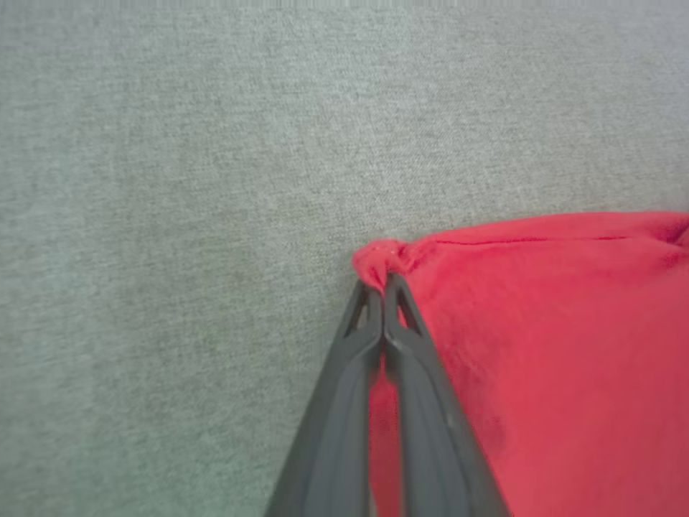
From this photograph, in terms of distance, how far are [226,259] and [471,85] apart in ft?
0.409

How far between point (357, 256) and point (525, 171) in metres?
0.084

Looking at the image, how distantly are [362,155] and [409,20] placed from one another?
78 millimetres

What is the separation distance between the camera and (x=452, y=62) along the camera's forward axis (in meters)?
0.150

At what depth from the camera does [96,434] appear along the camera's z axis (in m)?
0.087

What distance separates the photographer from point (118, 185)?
106mm

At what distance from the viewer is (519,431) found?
10.0 cm

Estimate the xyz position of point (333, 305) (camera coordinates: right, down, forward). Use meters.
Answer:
(-0.003, 0.014, 0.107)

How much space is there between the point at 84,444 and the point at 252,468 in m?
0.042

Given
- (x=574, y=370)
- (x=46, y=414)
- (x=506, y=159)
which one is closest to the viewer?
(x=46, y=414)

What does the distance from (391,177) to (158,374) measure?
9.5 centimetres

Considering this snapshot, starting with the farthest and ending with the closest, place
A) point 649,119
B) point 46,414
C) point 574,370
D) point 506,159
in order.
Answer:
point 649,119 → point 506,159 → point 574,370 → point 46,414

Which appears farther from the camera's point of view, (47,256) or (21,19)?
(21,19)

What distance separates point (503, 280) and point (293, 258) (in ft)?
0.231

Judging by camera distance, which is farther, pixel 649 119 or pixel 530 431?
pixel 649 119

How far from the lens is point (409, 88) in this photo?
140 millimetres

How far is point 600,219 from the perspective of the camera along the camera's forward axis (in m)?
0.127

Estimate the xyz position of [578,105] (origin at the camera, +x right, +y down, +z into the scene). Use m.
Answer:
(0.112, -0.074, 0.159)

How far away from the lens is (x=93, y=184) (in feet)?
0.345

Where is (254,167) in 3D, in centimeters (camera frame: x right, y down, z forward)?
(-2.9, -3.0, 11.6)

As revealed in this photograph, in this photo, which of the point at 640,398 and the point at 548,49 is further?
the point at 548,49

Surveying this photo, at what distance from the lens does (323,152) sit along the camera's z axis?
122mm

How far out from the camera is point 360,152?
4.93 inches
